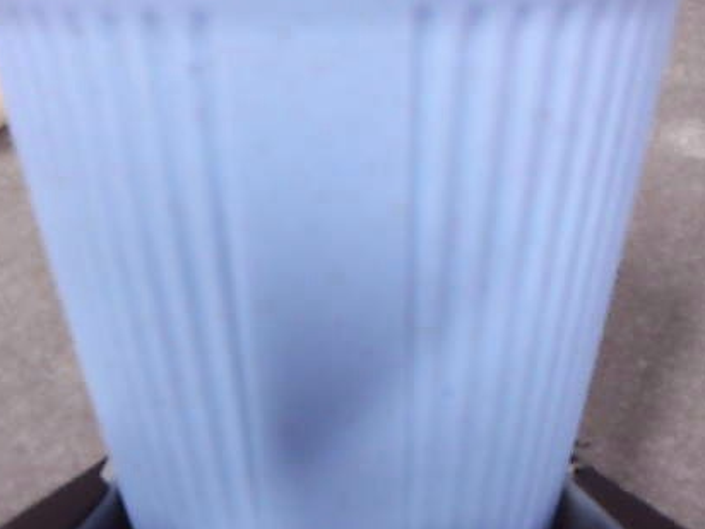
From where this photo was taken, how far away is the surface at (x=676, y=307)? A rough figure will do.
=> The surface at (x=676, y=307) lies at roughly 8in from the camera.
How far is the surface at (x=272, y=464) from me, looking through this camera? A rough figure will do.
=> The estimated depth of the surface at (x=272, y=464) from the camera is 3in.
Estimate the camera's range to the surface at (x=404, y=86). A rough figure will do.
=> Looking through the camera, the surface at (x=404, y=86) is about 2in away.
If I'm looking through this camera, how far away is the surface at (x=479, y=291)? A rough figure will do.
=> From the viewpoint of this photo, the surface at (x=479, y=291) is 3in away.
